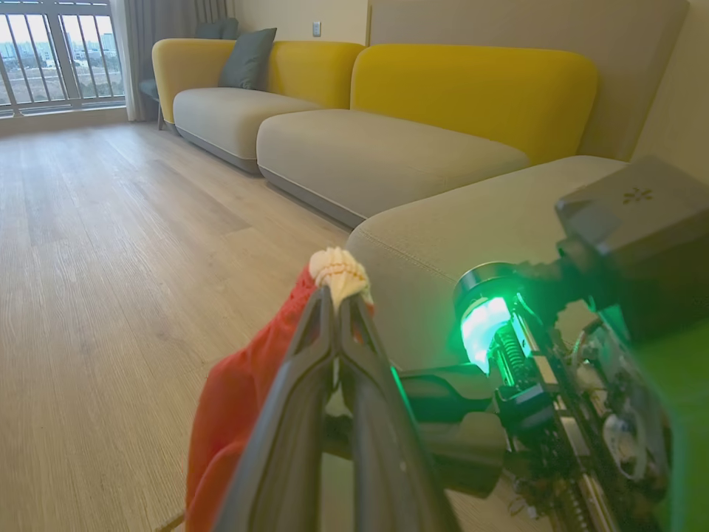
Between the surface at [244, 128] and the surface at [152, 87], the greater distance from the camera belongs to the surface at [152, 87].
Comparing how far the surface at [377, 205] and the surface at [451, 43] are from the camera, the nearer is the surface at [377, 205].
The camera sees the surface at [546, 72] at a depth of 1.47 m.
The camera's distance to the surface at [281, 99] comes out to 2.15 m.
